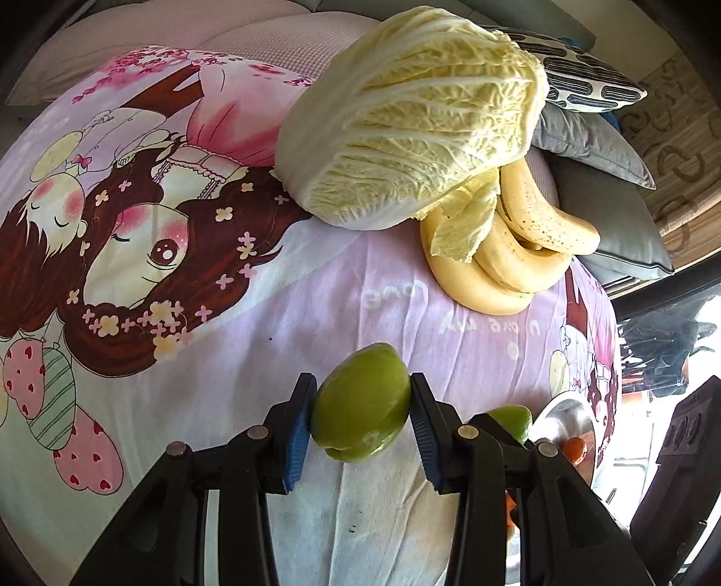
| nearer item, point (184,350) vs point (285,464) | point (285,464) |
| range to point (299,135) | 12.6 cm |
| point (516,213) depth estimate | 16.4 cm |
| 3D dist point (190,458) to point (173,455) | 0.6 cm |
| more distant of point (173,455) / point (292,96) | point (292,96) |
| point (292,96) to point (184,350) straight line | 27.5 cm |
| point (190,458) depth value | 6.3 cm |
